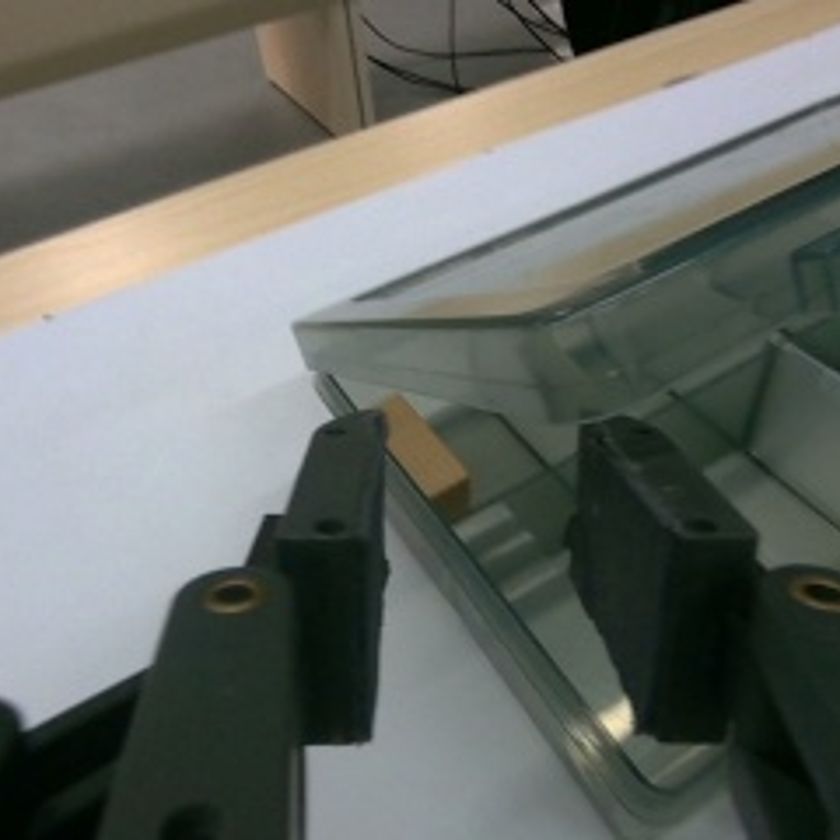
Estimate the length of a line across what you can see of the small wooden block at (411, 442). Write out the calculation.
True size ≈ 3.5 cm
Opposite edges: (378, 404), (468, 507)
Size in pixels = √((468 - 378)² + (507 - 404)²) = 137 px
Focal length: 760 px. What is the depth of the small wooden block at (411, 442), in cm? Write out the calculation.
Distance = focal length · true size / size in pixels = 760 · 3.5 / 137 = 19.4 cm
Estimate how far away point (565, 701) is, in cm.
13.3
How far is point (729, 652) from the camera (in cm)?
7.5
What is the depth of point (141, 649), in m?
0.189
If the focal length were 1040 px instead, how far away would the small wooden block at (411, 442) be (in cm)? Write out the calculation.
Distance = focal length · true size / size in pixels = 1040 · 3.5 / 137 = 26.6 cm
